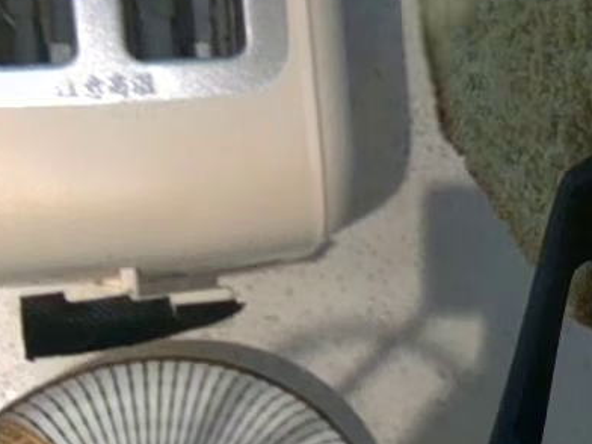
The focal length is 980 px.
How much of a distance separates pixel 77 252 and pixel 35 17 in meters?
0.057

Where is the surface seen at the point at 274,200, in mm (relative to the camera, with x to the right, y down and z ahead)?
(-4, -5, 251)

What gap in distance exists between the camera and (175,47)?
0.828ft

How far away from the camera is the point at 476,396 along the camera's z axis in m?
0.451

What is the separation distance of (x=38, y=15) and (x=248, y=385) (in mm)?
178

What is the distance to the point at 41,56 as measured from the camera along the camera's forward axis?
0.250 meters

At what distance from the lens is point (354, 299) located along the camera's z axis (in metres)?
0.447

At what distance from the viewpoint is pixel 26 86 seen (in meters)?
0.247

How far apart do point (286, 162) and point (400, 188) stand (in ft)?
0.685

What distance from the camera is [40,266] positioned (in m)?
0.264

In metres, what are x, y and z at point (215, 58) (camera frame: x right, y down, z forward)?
(-0.018, -0.039, 0.248)

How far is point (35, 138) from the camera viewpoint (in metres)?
0.247

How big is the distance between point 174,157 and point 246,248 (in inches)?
1.26

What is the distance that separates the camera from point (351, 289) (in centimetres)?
44.7

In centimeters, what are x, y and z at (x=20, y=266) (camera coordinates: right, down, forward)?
(-6.4, 1.1, 26.2)

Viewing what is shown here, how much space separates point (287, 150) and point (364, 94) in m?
0.209

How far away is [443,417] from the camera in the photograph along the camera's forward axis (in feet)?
1.473
